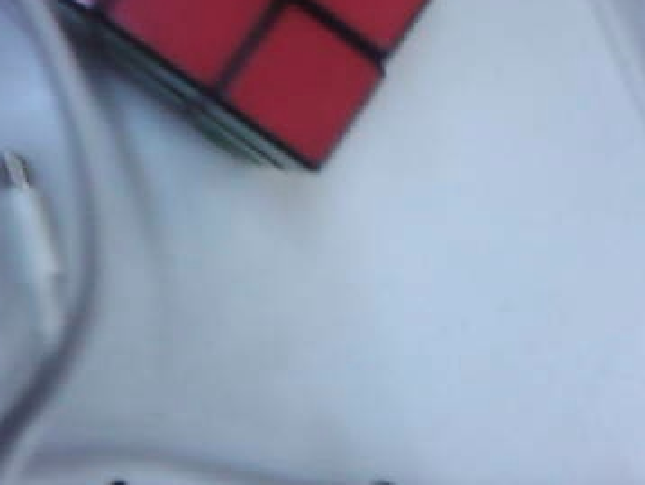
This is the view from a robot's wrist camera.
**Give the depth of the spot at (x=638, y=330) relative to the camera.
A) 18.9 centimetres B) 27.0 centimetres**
A

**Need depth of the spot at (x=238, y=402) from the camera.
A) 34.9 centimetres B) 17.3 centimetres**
B

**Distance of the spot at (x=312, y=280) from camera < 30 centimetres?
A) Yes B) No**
A

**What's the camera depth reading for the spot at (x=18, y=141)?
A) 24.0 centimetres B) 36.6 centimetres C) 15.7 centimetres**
C

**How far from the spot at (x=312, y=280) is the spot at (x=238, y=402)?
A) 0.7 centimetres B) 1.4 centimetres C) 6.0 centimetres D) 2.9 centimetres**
D

